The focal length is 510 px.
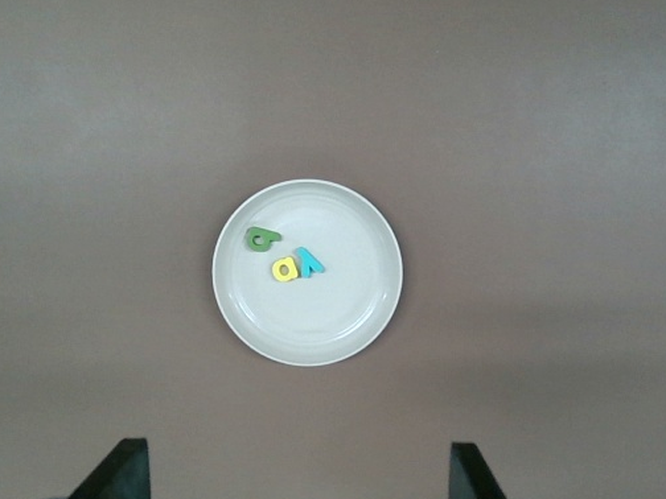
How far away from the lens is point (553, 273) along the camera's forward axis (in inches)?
22.05

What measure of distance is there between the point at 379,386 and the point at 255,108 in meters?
0.331

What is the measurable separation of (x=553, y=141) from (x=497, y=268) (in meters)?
0.147

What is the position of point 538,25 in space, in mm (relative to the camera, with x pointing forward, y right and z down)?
(531, 213, -232)

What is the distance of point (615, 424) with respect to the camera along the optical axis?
580mm

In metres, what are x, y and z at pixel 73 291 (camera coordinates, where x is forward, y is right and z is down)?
(0.559, -0.285, 0.046)

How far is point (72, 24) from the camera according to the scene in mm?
528

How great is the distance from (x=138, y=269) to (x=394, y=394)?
1.037 ft

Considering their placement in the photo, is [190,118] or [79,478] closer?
[190,118]

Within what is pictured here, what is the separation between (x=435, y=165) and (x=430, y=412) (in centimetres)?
27.7

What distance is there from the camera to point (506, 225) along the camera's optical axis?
1.818 ft

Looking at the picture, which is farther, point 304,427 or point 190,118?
point 304,427

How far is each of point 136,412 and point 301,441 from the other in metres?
0.191

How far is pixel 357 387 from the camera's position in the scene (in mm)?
573

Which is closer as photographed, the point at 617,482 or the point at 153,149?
the point at 153,149

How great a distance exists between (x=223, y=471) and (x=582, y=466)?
1.377ft

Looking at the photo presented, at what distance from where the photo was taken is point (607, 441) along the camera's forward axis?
58.2cm

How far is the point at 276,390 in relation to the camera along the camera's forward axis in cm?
57.4

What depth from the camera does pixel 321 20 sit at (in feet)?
1.736

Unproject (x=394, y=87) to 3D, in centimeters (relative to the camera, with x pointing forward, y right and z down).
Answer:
(53.7, 6.4, -16.8)

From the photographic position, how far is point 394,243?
0.530 m
